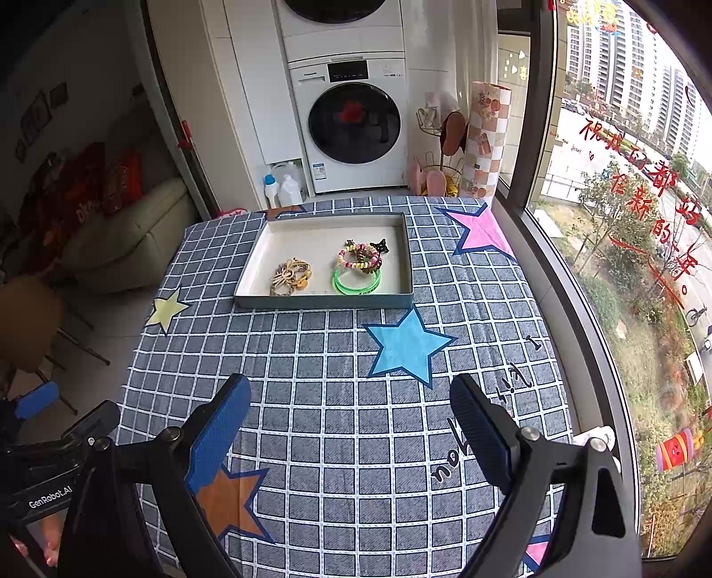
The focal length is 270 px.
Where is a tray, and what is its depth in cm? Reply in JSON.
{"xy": [312, 239], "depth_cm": 53.7}
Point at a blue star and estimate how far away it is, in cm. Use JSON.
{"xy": [406, 346], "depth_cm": 38.0}
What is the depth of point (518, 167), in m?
1.003
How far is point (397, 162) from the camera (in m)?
1.435
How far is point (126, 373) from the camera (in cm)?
39.0
